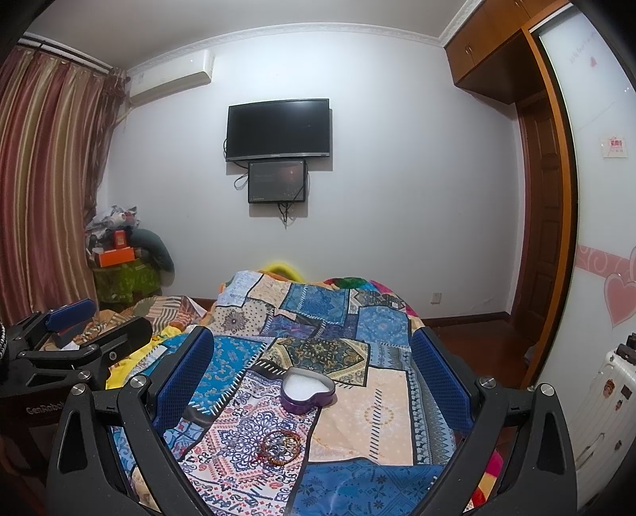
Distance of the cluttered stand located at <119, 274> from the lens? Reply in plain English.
The cluttered stand located at <119, 274> has a depth from the camera of 1.34 m.
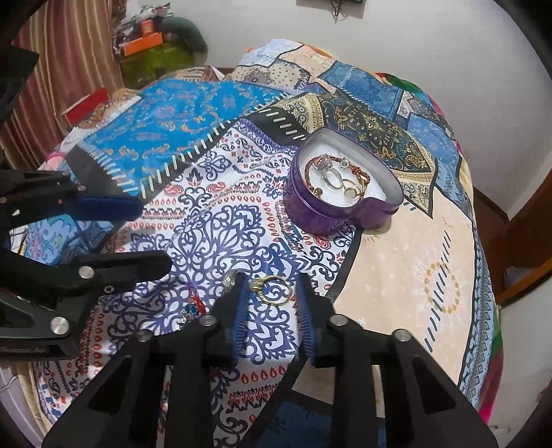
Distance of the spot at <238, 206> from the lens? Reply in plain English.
The spot at <238, 206> has a depth from the camera of 0.15 m.
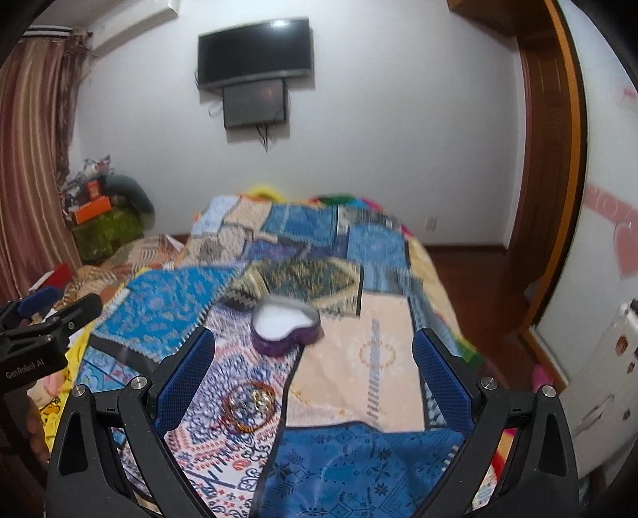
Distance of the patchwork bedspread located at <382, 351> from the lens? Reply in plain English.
The patchwork bedspread located at <382, 351> has a depth from the camera of 0.33 m.
